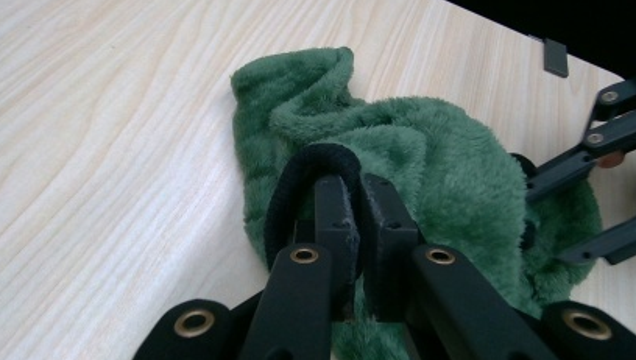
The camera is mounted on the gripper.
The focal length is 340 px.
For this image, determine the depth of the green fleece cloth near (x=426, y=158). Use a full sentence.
Along the camera's viewing axis, the green fleece cloth near (x=426, y=158) is 6.0 inches out.
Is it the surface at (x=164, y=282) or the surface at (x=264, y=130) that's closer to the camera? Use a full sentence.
Comparing the surface at (x=164, y=282) with the surface at (x=264, y=130), the nearer to the camera is the surface at (x=164, y=282).
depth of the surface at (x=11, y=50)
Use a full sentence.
In this image, the depth of the surface at (x=11, y=50) is roughly 8.1 inches.
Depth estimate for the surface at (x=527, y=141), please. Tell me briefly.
The depth of the surface at (x=527, y=141) is 9.8 inches.
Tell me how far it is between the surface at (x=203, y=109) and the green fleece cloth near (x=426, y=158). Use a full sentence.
A straight line from the surface at (x=203, y=109) to the green fleece cloth near (x=426, y=158) would be 5.4 inches long.
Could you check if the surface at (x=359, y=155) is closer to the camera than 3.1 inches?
nope
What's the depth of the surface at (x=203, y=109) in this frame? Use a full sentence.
Measured from the camera, the surface at (x=203, y=109) is 8.2 inches away.
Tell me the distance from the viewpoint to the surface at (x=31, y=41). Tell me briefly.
The surface at (x=31, y=41) sits 8.3 inches from the camera.
